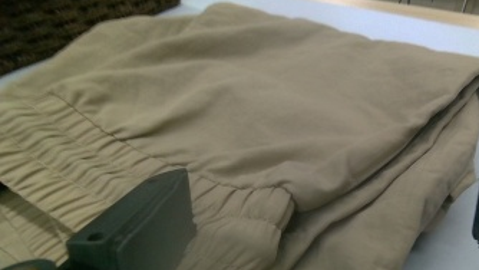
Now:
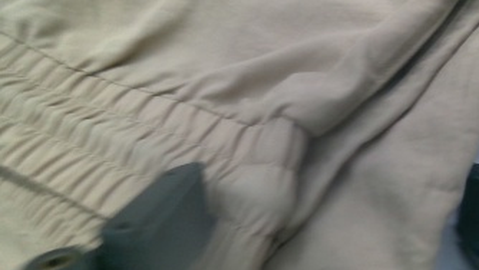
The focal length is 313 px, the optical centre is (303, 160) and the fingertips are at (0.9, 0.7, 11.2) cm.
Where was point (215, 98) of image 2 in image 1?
[218, 172]
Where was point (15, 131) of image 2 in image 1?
[45, 174]
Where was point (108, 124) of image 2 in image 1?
[124, 180]
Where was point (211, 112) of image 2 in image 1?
[210, 180]
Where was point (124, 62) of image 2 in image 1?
[149, 134]
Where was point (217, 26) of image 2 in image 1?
[229, 119]
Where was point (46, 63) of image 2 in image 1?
[86, 125]
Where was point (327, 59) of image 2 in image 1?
[313, 156]
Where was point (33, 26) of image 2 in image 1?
[85, 96]
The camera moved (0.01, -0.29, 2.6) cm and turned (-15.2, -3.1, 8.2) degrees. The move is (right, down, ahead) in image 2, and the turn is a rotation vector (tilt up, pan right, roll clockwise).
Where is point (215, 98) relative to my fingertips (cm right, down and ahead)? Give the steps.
In image 1: (218, 172)
Lens distortion: small
With the camera's turn undone = (218, 172) rotated by (15.2, 3.1, -8.2) degrees = (231, 99)
Disparity in x = 231 − 215 = 16 px
Pixels from centre = 231 − 303 = -72 px
Depth = (focal length × move right − pixels from centre × move ahead) ÷ disparity = (313 × 0.01 − (-72) × 2.6) ÷ 16 = (3.13 − (-187.2)) ÷ 16 = 190.33 ÷ 16 = 11.9 cm
Right of the camera = (x − centre x) × depth ÷ focal length = (215 − 303) × 11.9 ÷ 313 = -3.3 cm
Down from the camera = (y − centre y) × depth ÷ focal length = (98 − 160) × 11.9 ÷ 313 = -2.4 cm
Offset = (right, down, depth) − fingertips = (-3.3, -2.4, 11.9) − (0.9, 0.7, 11.2) = (-4.2, -3.1, 0.7) cm
Between the fingers? no
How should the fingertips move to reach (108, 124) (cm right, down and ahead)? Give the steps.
In image 1: (124, 180)
Lens distortion: small
With the camera's turn undone = (124, 180) rotated by (15.2, 3.1, -8.2) degrees = (143, 121)
Disparity in x = 143 − 108 = 35 px
Pixels from centre = 143 − 303 = -160 px
Depth = (focal length × move right − pixels from centre × move ahead) ÷ disparity = (313 × 0.01 − (-160) × 2.6) ÷ 35 = (3.13 − (-416)) ÷ 35 = 419.13 ÷ 35 = 12.0 cm
Right of the camera = (x − centre x) × depth ÷ focal length = (108 − 303) × 12.0 ÷ 313 = -7.5 cm
Down from the camera = (y − centre y) × depth ÷ focal length = (124 − 160) × 12.0 ÷ 313 = -1.4 cm
Offset = (right, down, depth) − fingertips = (-7.5, -1.4, 12.0) − (0.9, 0.7, 11.2) = (-8.4, -2.1, 0.8) cm
Between the fingers? no
